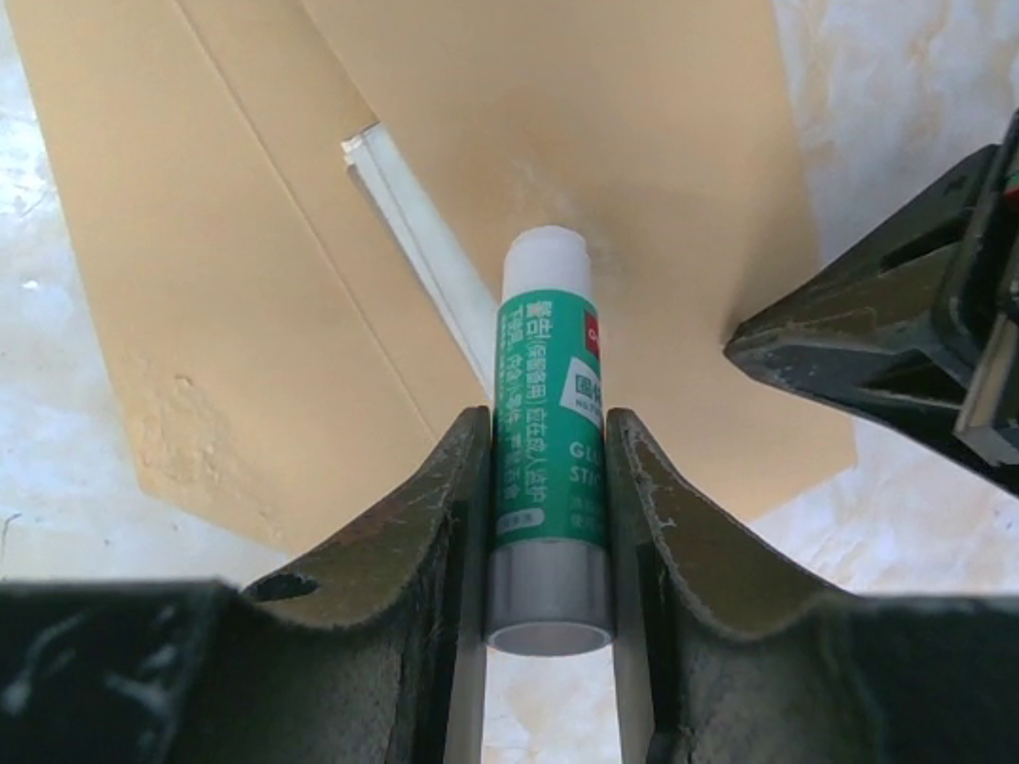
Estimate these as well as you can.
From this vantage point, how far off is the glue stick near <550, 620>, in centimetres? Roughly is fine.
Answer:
Its depth is about 11 centimetres.
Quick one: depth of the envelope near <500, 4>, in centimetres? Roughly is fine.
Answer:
16 centimetres.
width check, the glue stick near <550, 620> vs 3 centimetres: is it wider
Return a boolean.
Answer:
False
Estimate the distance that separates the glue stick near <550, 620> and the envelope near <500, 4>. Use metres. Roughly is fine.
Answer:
Around 0.12 metres.
